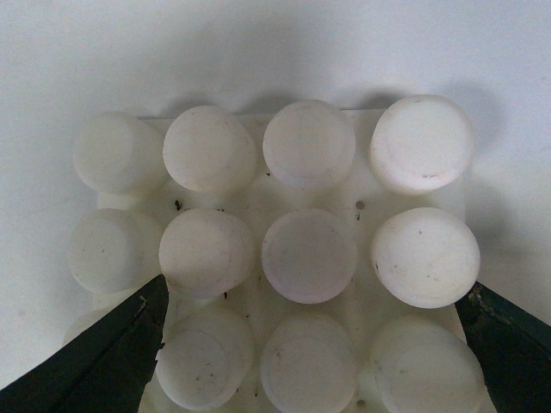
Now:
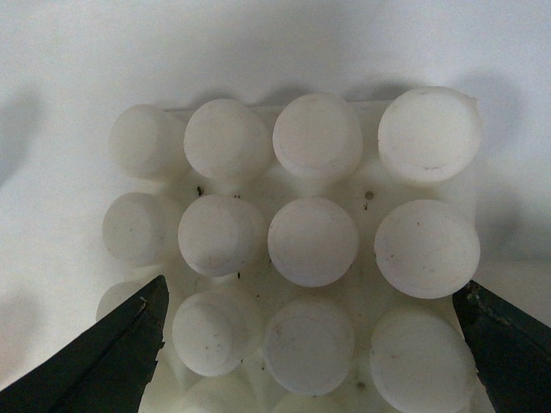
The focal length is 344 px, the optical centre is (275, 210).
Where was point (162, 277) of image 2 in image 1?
on the gripper
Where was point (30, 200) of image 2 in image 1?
out of view
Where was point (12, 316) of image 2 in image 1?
out of view
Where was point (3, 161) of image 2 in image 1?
out of view
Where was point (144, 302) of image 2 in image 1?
on the gripper
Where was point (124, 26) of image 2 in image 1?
out of view
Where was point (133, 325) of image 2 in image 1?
on the gripper
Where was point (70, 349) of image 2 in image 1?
on the gripper
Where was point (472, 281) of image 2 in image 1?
on the gripper
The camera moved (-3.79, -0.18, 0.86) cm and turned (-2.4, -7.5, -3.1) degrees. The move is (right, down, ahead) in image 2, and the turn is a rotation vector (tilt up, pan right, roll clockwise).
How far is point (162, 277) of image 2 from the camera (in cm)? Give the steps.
Same point in image 1: it moves with the camera, so can't triangulate
Depth by eye ≈ 10.2 cm
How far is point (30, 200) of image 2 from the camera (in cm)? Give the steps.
Same point in image 1: out of view, so can't triangulate
Depth by eye ≈ 16.6 cm
